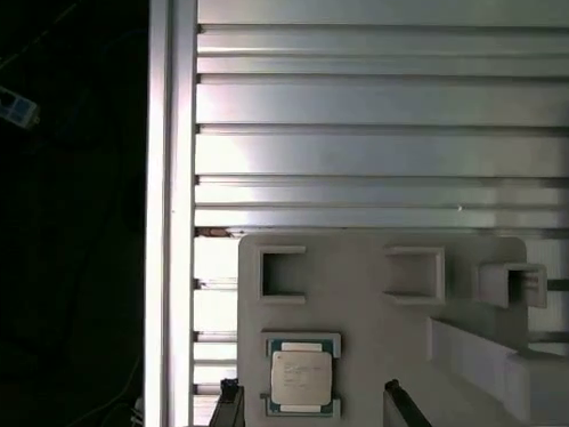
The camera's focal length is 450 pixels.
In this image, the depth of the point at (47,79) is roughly 1163 mm.
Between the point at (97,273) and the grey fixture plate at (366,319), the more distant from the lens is the point at (97,273).
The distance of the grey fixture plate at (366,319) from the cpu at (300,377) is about 65 mm.
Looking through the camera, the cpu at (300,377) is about 315 mm away.
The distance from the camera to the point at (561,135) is 358 mm.
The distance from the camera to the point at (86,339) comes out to 1121 mm.
